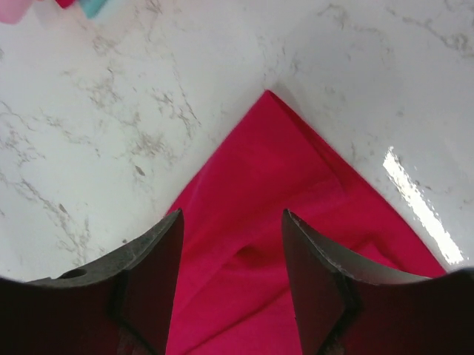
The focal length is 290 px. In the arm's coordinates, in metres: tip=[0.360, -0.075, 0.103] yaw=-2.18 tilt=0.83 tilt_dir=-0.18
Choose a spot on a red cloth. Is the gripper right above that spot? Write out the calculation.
Red cloth: pixel (274, 185)
Where the gripper would land: (276, 192)
Error right in the image: about -0.001 m
Error up in the image: about 0.005 m
Image right, in the arm's axes = (cos(yaw), sin(yaw)) = (cos(-2.18), sin(-2.18)) = (-0.572, -0.820)
Image up, in the arm's axes = (-sin(yaw), cos(yaw)) = (0.820, -0.572)
Move = error right * image right + error up * image up = -0.001 * (-0.572, -0.820) + 0.005 * (0.820, -0.572) = (0.005, -0.002) m
Goal = tip + move = (0.360, -0.075) + (0.005, -0.002) = (0.365, -0.077) m
Length of the move = sqrt(0.005^2 + (-0.002)^2) = 0.005 m
Lined up (within 0.02 m)? 0.005 < 0.02, so yes
